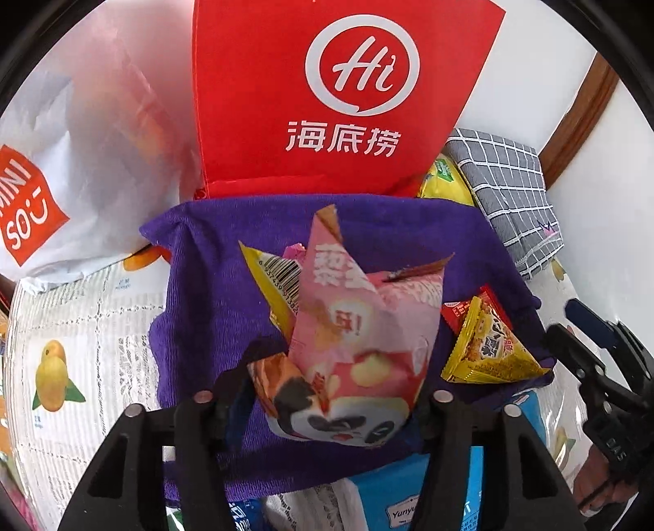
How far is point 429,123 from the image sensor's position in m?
0.174

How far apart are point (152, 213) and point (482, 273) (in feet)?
1.090

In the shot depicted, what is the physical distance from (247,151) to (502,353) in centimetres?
24.7

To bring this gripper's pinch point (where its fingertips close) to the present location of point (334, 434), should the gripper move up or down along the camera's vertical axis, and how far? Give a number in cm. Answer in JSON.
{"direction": "down", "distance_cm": 1.8}

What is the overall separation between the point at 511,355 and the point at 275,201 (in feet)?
0.747

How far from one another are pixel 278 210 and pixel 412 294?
0.159 m

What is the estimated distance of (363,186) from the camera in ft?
0.735

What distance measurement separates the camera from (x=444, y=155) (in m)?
0.289

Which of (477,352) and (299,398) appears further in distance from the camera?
(477,352)

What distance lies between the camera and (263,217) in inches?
7.96

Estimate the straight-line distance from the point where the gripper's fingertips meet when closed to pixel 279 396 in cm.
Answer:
5.5

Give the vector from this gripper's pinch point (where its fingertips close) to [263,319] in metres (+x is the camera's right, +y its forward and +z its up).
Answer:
(-0.043, 0.048, 0.009)

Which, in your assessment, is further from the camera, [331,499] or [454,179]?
[454,179]

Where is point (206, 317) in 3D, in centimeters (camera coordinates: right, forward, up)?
(-8.1, 16.2, -2.4)

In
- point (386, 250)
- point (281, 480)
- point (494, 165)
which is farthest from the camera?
point (494, 165)

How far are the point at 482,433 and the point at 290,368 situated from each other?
7.2 cm

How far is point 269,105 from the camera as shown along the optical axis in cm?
13.6

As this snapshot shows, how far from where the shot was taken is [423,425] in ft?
0.223

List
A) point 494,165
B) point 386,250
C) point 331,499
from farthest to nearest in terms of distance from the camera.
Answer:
point 494,165 → point 386,250 → point 331,499

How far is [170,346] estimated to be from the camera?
0.124m

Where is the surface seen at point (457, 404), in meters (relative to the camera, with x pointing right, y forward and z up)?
(0.046, 0.070, -0.041)

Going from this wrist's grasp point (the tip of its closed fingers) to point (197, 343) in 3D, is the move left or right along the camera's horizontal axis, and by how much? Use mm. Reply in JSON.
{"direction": "left", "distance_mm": 80}

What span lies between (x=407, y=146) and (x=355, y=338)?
7.70 inches

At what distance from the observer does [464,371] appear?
166 millimetres

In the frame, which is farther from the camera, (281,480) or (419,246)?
(419,246)

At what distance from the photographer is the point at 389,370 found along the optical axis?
0.070 metres

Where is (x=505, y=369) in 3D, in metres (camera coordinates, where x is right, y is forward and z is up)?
(0.141, 0.148, -0.066)
